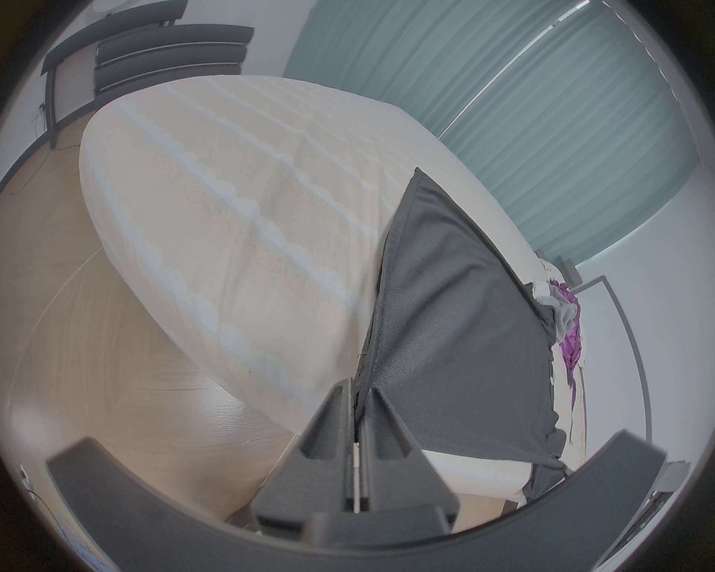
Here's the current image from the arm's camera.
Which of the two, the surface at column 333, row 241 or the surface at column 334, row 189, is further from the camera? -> The surface at column 334, row 189.
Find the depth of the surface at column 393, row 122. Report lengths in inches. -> 21.5in.
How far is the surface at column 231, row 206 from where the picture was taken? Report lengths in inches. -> 5.0in.
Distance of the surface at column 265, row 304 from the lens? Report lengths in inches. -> 4.6in.
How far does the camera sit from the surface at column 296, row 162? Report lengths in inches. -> 7.2in.
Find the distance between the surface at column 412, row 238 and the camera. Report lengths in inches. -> 8.2in.
